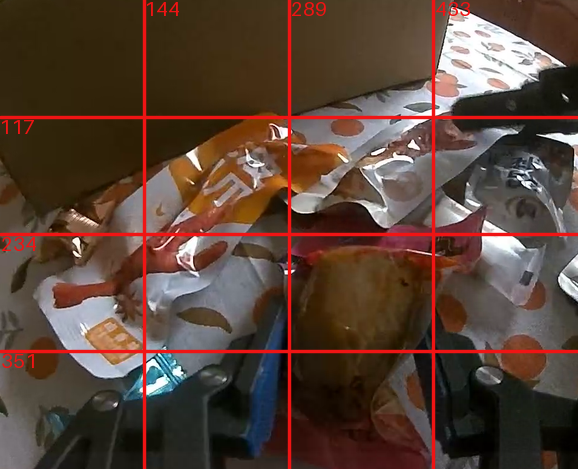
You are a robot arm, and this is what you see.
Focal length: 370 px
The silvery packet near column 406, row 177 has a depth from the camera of 6.5 inches.
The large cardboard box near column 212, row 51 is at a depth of 6.7 inches.
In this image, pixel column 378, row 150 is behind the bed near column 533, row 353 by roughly 2.2 inches.
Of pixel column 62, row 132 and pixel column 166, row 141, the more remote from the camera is pixel column 166, row 141.
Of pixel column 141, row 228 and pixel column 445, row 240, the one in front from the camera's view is pixel column 445, row 240.
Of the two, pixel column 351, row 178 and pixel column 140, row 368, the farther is pixel column 351, row 178.
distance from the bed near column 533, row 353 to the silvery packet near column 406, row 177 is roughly 3.9 inches
